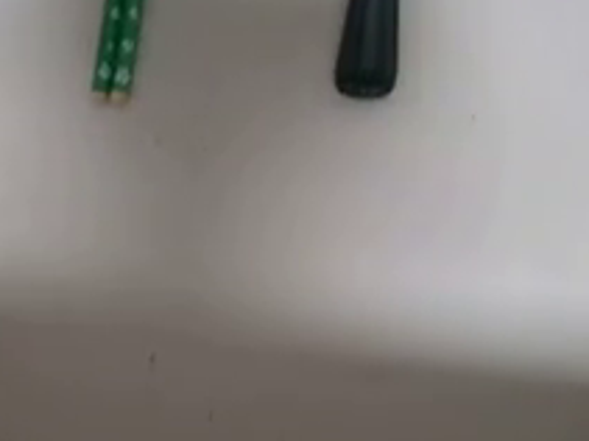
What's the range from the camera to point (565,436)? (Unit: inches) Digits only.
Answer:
12.7
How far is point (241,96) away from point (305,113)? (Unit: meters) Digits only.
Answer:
0.024
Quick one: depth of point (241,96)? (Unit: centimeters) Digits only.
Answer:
33.2
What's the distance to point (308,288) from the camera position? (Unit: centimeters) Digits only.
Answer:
32.4
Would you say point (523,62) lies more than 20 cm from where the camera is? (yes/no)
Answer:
yes
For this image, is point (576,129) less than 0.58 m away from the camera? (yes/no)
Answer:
yes
